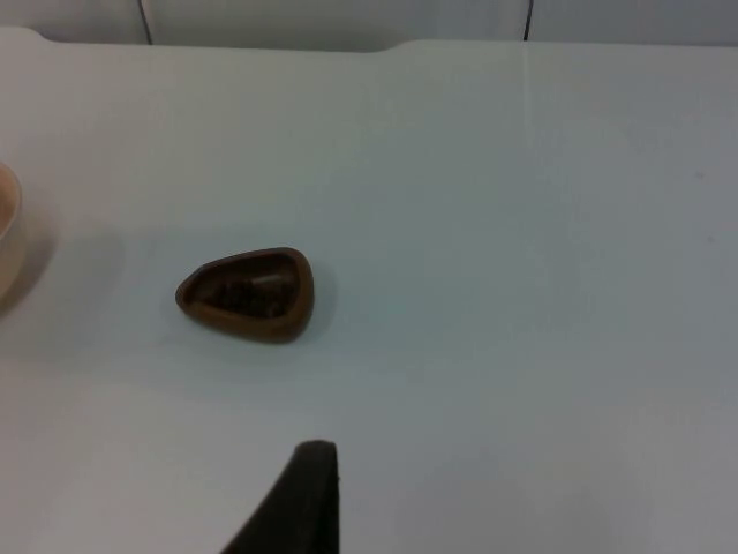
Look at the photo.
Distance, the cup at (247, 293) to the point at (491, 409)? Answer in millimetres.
187 mm
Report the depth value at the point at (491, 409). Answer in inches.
The camera is 17.4 in from the point at (491, 409).
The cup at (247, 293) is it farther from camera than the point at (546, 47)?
No
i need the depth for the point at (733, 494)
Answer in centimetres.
It's about 39.9 cm away.
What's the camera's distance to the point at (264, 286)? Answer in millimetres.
I'd say 502 mm.
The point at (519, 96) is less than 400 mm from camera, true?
No
